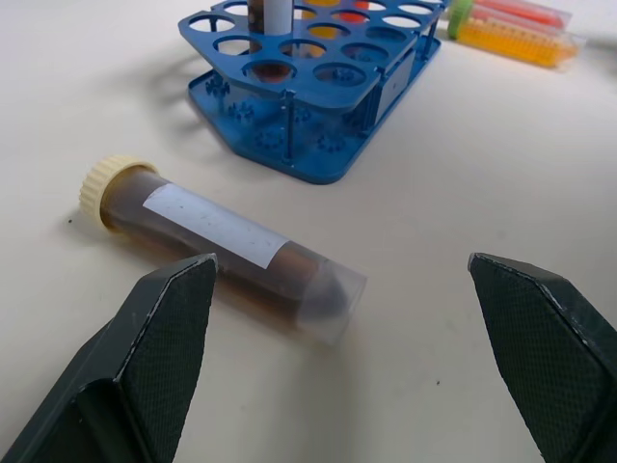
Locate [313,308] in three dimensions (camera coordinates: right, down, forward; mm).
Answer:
(2, 27, 142)

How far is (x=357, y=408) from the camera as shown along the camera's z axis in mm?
124

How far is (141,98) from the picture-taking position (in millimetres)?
251

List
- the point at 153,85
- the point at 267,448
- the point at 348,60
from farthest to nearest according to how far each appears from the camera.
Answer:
the point at 153,85 → the point at 348,60 → the point at 267,448

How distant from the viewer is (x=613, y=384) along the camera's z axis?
5.7 centimetres

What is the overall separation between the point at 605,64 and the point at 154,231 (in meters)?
0.421

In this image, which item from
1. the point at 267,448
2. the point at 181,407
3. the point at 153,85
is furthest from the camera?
the point at 153,85

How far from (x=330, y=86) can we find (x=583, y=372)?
6.56 inches

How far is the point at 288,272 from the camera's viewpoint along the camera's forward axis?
0.137 meters

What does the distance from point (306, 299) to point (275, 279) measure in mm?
14

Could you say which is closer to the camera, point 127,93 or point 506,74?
point 127,93

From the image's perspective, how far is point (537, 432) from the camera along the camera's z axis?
72mm

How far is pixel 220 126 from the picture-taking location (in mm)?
229

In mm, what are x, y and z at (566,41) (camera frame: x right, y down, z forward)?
(240, -180, 343)

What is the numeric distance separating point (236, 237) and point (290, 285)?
0.027m

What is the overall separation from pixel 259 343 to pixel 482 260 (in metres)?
0.083

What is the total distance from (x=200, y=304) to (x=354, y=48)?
0.199 m

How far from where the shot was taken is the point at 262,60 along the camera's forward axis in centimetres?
20.5

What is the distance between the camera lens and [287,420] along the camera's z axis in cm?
12.0

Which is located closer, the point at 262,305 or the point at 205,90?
the point at 262,305

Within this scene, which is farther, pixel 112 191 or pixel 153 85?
pixel 153 85

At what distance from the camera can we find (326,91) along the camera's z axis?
187 mm

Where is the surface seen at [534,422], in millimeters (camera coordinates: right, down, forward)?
(45, 37, 73)
